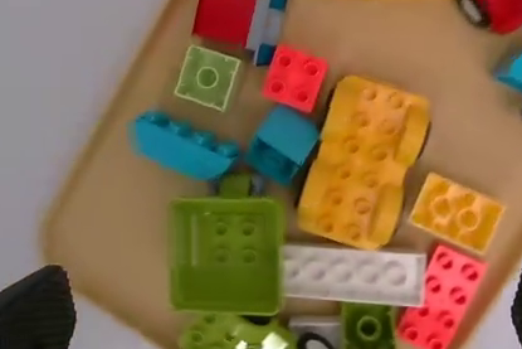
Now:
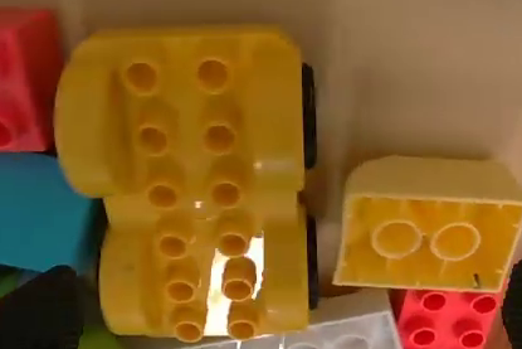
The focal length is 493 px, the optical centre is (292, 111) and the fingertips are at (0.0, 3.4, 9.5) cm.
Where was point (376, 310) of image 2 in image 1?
[419, 253]
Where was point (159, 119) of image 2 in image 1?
[368, 114]
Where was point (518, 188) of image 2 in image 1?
[501, 200]
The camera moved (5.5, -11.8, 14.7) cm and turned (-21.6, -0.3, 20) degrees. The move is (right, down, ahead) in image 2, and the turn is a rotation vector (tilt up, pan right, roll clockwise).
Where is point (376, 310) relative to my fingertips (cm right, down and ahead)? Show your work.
Match in image 1: (419, 253)
Lens distortion: small
With the camera's turn undone = (419, 253) rotated by (21.6, 0.3, -20) degrees = (428, 16)
Disparity in y = 16 - 310 = -294 px
Pixels from centre = 16 - 111 = -95 px
Depth = (focal length × move down - pixels from centre × move ahead) / disparity = (493 × (-11.8) - (-95) × 14.7) / (-294) = (-5817.4 - (-1396.5)) / (-294) = -4420.9 / (-294) = 15.0 cm
Right of the camera = (x - centre x) × depth / focal length = (376 - 292) × 15.0 / 493 = 2.6 cm
Down from the camera = (y - centre y) × depth / focal length = (310 - 111) × 15.0 / 493 = 6.1 cm
From the fingertips = (right, down, depth) - fingertips = (2.6, 6.1, 15.0) - (0.0, 3.4, 9.5) = (2.6, 2.7, 5.5) cm
Between the fingers? no
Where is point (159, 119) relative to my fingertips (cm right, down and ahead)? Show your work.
Match in image 1: (368, 114)
Lens distortion: small
With the camera's turn undone = (368, 114) rotated by (21.6, 0.3, -20) degrees = (339, -107)
Disparity in y = -107 - 119 = -226 px
Pixels from centre = -107 - 111 = -218 px
Depth = (focal length × move down - pixels from centre × move ahead) / disparity = (493 × (-11.8) - (-218) × 14.7) / (-226) = (-5817.4 - (-3204.6)) / (-226) = -2612.8 / (-226) = 11.6 cm
Right of the camera = (x - centre x) × depth / focal length = (159 - 292) × 11.6 / 493 = -3.1 cm
Down from the camera = (y - centre y) × depth / focal length = (119 - 111) × 11.6 / 493 = 0.2 cm
From the fingertips = (right, down, depth) - fingertips = (-3.1, 0.2, 11.6) - (0.0, 3.4, 9.5) = (-3.1, -3.2, 2.1) cm
Between the fingers? no
